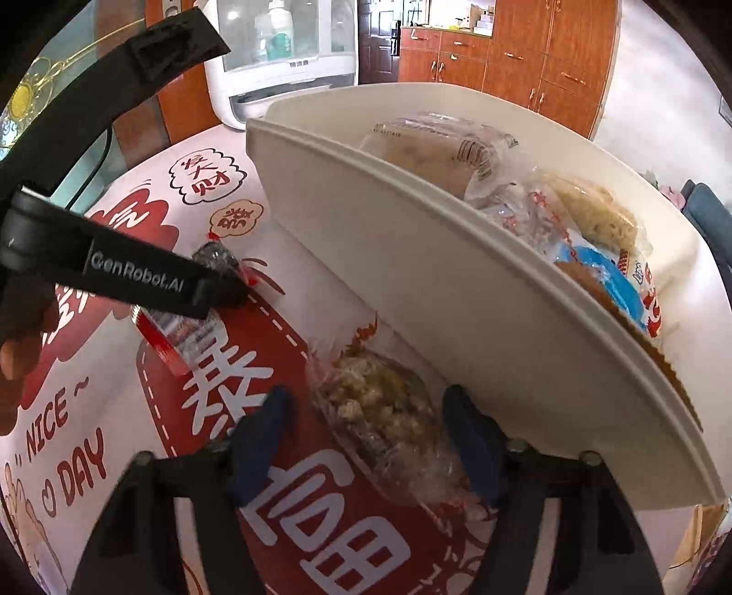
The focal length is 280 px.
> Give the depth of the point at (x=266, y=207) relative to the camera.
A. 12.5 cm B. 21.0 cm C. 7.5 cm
B. 21.0 cm
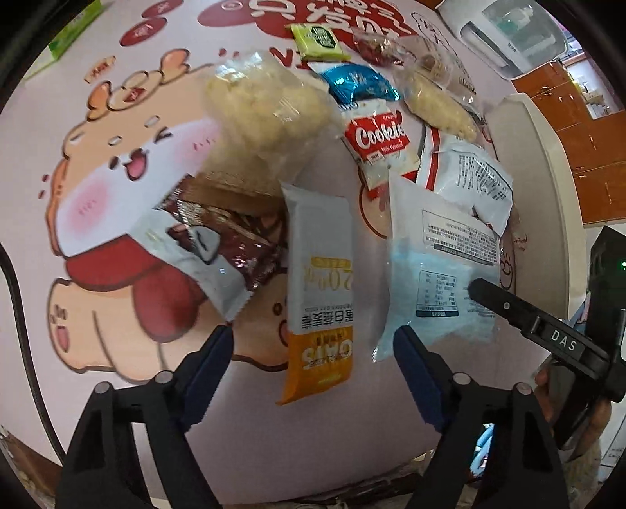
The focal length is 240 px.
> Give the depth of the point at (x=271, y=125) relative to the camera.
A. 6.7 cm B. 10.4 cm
B. 10.4 cm
